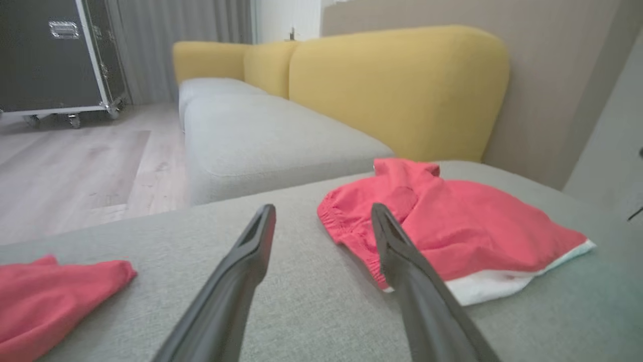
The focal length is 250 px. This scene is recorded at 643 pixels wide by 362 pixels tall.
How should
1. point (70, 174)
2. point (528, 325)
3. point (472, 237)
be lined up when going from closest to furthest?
point (528, 325)
point (472, 237)
point (70, 174)

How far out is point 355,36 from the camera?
3.254 feet

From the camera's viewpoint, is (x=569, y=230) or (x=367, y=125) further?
(x=367, y=125)

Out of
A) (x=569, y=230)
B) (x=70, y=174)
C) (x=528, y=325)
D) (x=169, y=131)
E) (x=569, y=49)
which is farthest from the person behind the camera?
(x=169, y=131)

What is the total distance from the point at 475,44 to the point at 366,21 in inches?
33.44

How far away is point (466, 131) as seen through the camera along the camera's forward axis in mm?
730

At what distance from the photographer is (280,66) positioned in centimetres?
154.2

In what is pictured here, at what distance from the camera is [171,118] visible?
220.1 cm

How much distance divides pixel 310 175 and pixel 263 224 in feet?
1.649

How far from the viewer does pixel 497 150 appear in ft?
2.688

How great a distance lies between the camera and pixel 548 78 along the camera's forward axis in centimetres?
67.0

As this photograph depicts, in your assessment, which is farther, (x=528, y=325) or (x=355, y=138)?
(x=355, y=138)

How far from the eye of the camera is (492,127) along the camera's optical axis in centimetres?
79.2

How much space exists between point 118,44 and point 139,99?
572 mm

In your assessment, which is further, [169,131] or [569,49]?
[169,131]

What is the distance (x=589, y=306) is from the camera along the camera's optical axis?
0.698ft

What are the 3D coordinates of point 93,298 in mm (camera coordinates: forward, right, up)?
(165, -161, -74)

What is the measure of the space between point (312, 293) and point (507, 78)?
88.1 centimetres

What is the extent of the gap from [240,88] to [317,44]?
741 mm

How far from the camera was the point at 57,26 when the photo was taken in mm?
1528

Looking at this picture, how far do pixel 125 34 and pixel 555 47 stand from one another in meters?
3.545

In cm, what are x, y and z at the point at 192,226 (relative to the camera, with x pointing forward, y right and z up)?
(28.6, -15.2, -4.0)

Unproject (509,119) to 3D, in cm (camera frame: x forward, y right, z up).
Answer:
(77.2, 60.2, 23.6)
